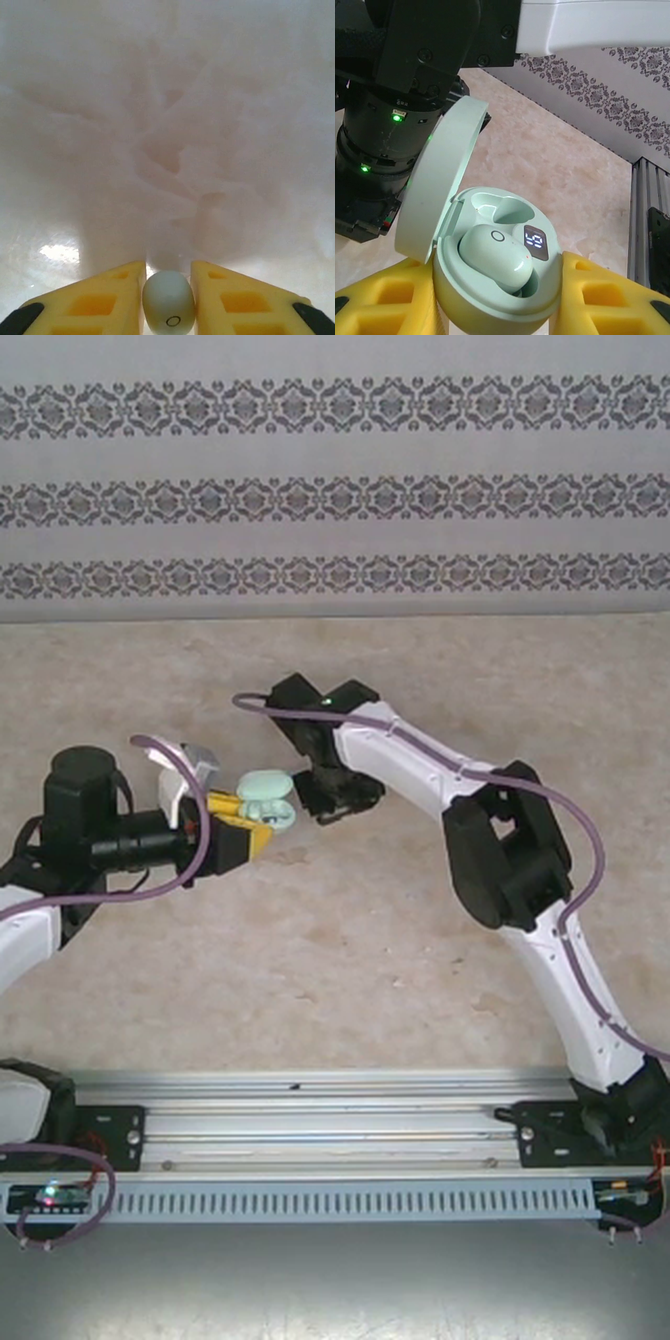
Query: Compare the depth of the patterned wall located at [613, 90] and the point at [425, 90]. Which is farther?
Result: The patterned wall located at [613, 90]
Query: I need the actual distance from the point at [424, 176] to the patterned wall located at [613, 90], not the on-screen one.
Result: Around 71.1 cm
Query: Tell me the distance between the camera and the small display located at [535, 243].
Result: Around 9.0 cm
